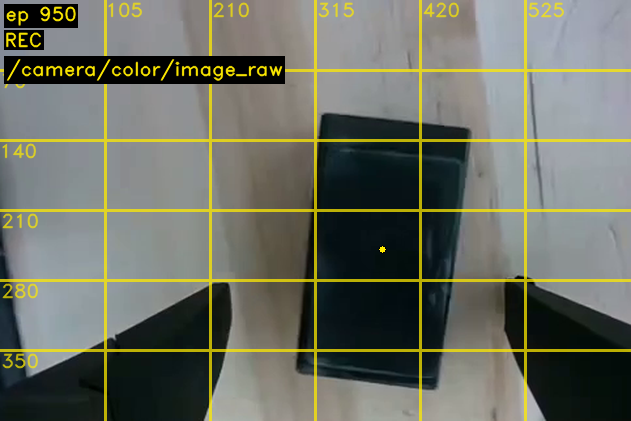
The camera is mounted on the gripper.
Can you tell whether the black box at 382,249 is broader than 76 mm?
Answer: no
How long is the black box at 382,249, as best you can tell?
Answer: 60 mm
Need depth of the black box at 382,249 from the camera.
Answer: 96 mm
